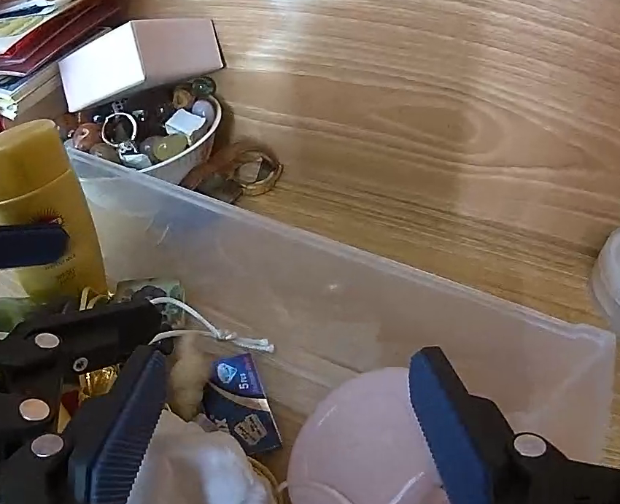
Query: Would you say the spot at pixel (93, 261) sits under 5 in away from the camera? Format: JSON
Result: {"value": false}
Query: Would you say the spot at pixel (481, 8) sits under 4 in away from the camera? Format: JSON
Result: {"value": false}
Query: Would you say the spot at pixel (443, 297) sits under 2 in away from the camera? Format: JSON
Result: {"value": false}
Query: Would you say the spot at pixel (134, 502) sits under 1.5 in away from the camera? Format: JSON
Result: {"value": false}
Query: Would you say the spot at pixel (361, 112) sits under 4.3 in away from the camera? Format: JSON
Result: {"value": false}
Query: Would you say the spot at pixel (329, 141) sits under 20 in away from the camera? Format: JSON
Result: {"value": true}
